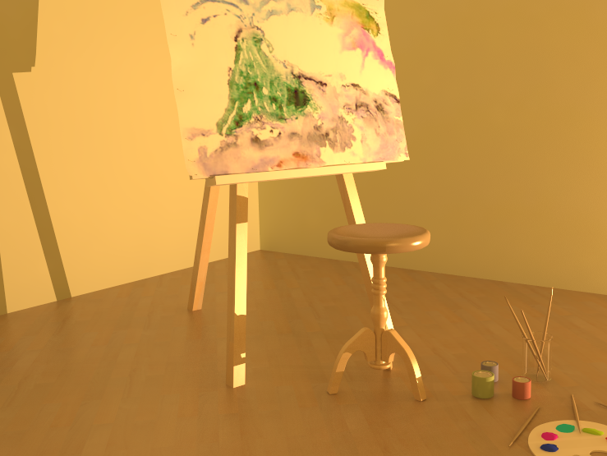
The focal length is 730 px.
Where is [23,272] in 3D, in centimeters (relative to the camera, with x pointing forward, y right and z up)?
(366, -139, -22)

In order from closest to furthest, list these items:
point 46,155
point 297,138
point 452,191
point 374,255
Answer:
point 374,255
point 297,138
point 46,155
point 452,191

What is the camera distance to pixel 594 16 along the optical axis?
349 centimetres

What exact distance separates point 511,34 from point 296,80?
1.56m

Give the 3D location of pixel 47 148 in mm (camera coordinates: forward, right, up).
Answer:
(3703, -1294, 403)

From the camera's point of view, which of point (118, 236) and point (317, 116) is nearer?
point (317, 116)

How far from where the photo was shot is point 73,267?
3.89 metres

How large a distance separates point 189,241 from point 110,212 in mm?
626

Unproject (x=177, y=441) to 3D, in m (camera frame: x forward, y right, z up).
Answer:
(2.17, -0.37, -0.63)

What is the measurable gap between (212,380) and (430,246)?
1967 mm

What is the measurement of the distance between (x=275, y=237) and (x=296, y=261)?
0.38 meters

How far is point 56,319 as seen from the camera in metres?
3.49

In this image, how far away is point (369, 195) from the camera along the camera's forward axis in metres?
4.45

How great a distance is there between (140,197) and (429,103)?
68.4 inches

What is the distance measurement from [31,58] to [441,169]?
2.24 metres

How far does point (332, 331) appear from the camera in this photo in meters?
3.18

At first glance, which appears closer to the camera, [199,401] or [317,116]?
[199,401]

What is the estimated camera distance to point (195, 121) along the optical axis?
2.49m

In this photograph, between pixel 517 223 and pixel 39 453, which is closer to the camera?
pixel 39 453

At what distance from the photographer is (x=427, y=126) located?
413 centimetres

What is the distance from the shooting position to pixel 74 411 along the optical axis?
7.92 feet

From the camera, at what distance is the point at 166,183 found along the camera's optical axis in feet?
14.2

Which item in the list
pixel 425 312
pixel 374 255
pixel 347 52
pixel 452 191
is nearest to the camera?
pixel 374 255
